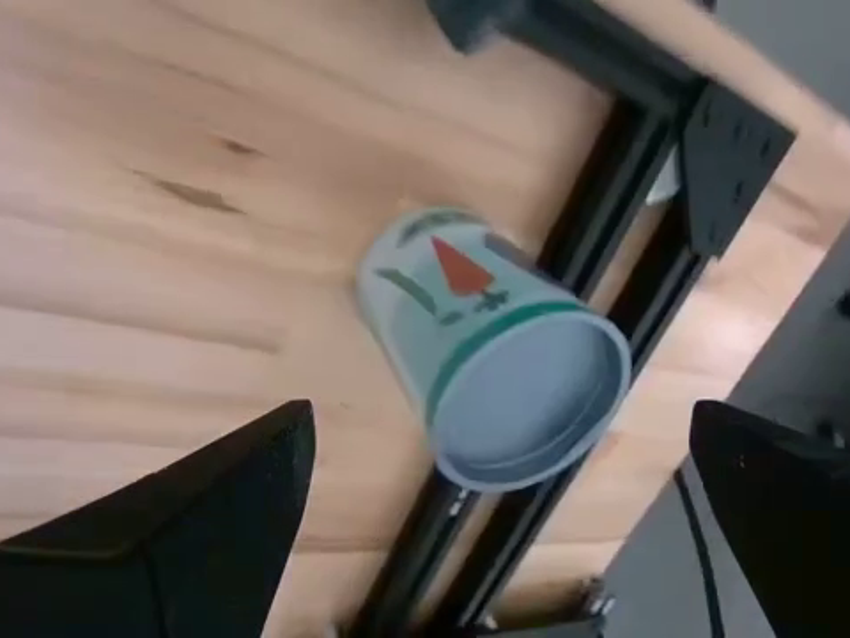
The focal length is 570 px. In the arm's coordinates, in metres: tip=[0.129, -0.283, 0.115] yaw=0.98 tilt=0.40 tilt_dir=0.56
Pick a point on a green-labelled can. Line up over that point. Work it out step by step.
Green-labelled can: pixel (489, 346)
Spot straight below the gripper: (366, 216)
Error right in the image ≈ 0.012 m
Error up in the image ≈ -0.009 m
Image right, in the arm's axes = (cos(yaw), sin(yaw)) = (cos(0.98), sin(0.98)) = (0.557, 0.830)
Image up, in the arm's axes = (-sin(yaw), cos(yaw)) = (-0.830, 0.557)
Move = error right × image right + error up × image up = 0.012 × (0.557, 0.830) + (-0.009) × (-0.830, 0.557) = (0.014, 0.005) m
Goal = tip + move = (0.129, -0.283) + (0.014, 0.005) = (0.143, -0.278) m
Distance to move = √(0.014² + 0.005²) = 0.015 m
Lined up to begin with (within 0.02 m)? 0.015 < 0.02, so yes
